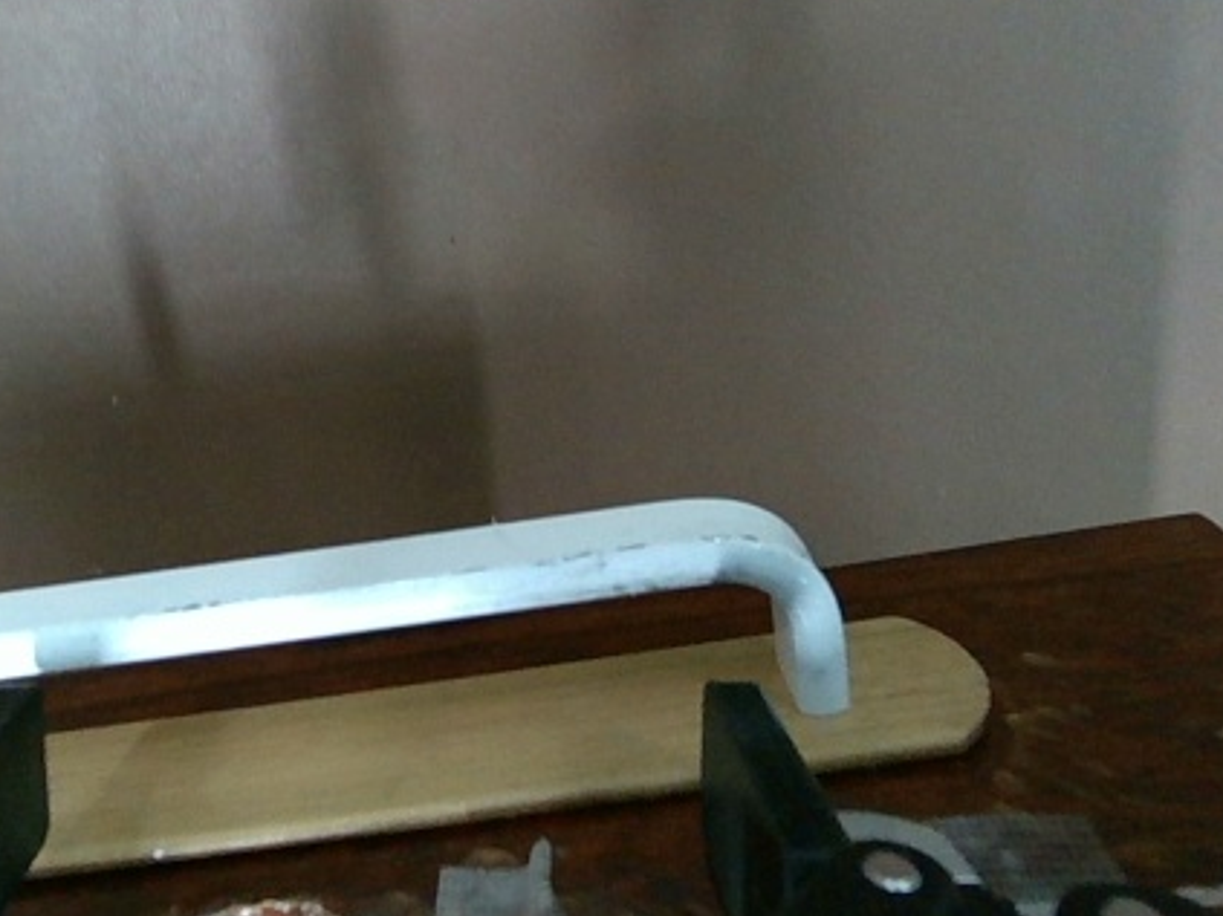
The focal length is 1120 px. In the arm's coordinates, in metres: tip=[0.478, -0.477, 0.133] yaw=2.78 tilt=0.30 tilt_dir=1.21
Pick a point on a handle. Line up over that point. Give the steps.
Handle: at (264, 599)
Where the gripper would land: (403, 330)
Offset right in the picture ≈ -0.015 m
Offset up in the picture ≈ 0.020 m (measured parallel to the ground, though from here the point appears below the landing spot)
Picture right, in the arm's axes = (cos(yaw), sin(yaw)) = (cos(2.78), sin(2.78)) = (-0.935, 0.354)
Picture up, in the arm's axes = (-sin(yaw), cos(yaw)) = (-0.354, -0.935)
Move = offset right × picture right + offset up × picture up = -0.015 × (-0.935, 0.354) + 0.020 × (-0.354, -0.935) = (0.007, -0.024) m
Target = tip + move = (0.478, -0.477) + (0.007, -0.024) = (0.485, -0.501) m
Distance to move = √(0.007² + (-0.024)²) = 0.025 m
Lined up before moving (within 0.02 m)? 0.025 ≥ 0.02, so no
